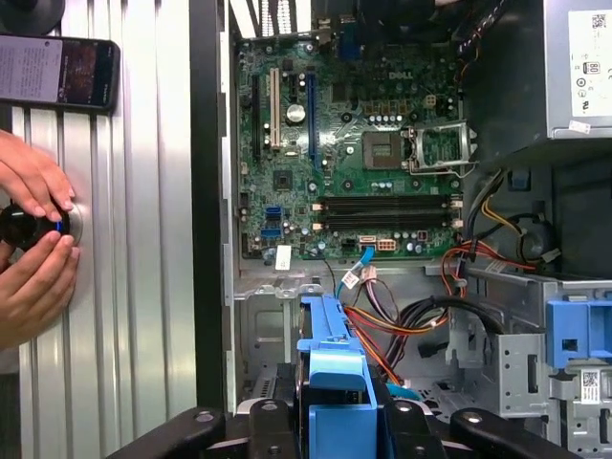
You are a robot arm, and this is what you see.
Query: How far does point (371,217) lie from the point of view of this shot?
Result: 41.3 cm or so.
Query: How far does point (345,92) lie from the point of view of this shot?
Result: 41.8 cm or so.
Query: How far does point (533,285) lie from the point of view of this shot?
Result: 28.3 cm or so.
